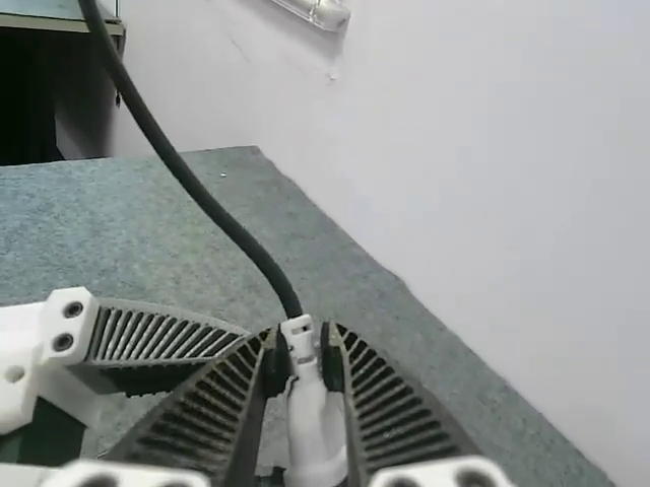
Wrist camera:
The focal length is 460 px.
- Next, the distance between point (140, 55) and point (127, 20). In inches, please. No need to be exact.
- roughly 4 inches
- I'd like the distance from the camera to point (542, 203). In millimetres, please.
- Estimated at 475 millimetres.
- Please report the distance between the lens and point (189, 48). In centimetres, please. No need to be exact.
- Point (189, 48) sits about 91 centimetres away.
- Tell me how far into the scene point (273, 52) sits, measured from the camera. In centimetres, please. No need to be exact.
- 73 centimetres.
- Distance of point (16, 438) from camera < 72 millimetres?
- nope
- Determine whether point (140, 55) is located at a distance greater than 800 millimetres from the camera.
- yep
